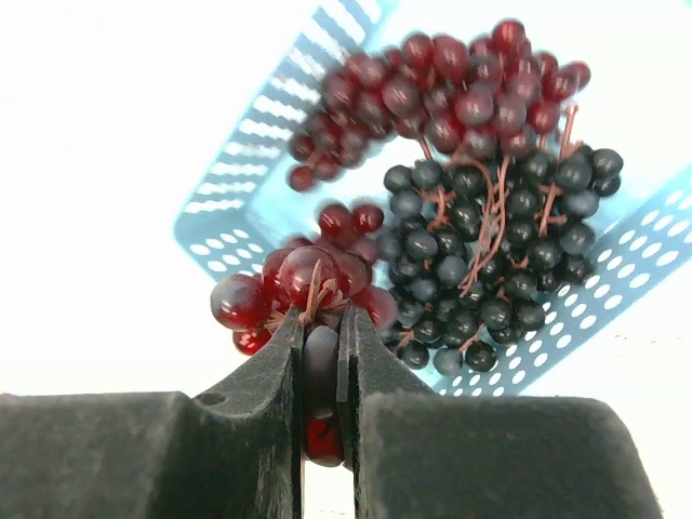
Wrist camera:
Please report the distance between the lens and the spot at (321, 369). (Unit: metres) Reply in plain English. The spot at (321, 369) has a depth from the camera of 0.103 m.
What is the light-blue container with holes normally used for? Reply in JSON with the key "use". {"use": "holding and storing items"}
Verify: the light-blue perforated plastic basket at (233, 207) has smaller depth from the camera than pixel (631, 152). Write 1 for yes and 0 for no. 0
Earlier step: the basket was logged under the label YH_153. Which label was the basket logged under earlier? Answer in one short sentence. The basket was logged under the label YH_153.
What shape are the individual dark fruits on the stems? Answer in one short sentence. They are round, like little balls.
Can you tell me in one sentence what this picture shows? A dark gripper holds a bunch of red grapes over a light-blue perforated basket that has more red grapes and a bunch of black grapes in it.
